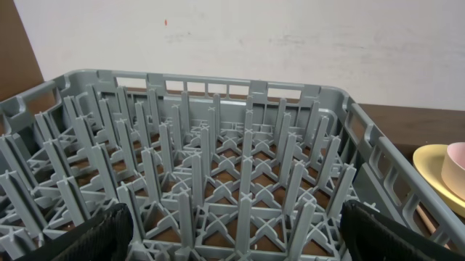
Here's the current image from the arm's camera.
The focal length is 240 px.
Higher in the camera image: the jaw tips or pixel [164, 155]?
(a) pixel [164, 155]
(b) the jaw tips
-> a
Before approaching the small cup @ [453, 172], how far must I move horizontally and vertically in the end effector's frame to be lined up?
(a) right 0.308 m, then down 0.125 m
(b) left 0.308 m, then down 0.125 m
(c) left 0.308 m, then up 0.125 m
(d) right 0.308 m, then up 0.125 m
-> a
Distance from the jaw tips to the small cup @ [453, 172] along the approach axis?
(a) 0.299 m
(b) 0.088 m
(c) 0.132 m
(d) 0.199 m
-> d
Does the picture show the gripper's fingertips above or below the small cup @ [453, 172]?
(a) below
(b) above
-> a
